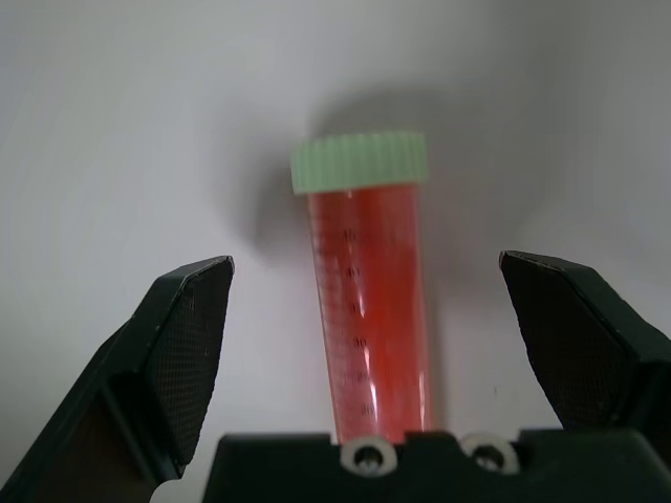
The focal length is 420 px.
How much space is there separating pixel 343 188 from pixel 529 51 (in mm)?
63

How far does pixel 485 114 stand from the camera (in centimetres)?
10.9

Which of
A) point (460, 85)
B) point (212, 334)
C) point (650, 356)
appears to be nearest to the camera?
point (650, 356)

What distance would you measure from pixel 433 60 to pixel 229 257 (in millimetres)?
73

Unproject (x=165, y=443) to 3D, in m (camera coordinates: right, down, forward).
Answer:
(-0.027, 0.031, 0.066)

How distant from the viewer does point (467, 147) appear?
0.110 meters

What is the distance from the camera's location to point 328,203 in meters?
0.098

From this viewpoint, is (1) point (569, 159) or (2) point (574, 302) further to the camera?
(1) point (569, 159)

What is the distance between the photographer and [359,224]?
0.098 metres

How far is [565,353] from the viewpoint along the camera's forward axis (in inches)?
2.96

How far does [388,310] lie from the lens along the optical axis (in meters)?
0.097

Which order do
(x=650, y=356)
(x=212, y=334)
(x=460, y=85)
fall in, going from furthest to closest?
(x=460, y=85), (x=212, y=334), (x=650, y=356)

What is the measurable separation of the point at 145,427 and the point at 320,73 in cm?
9.2

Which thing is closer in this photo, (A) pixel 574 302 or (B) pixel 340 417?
(A) pixel 574 302

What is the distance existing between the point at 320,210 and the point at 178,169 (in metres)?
0.047

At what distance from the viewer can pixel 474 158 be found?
0.363ft

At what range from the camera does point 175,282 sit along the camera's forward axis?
0.247ft

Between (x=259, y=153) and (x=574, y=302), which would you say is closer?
(x=574, y=302)

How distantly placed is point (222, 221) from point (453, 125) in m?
0.069

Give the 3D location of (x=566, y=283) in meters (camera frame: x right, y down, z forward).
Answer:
(0.043, 0.006, 0.074)

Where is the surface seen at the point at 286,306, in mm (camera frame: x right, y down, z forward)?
(-12, 16, 117)

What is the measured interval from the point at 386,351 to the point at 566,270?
44 mm

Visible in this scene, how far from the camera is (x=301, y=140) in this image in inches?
4.50
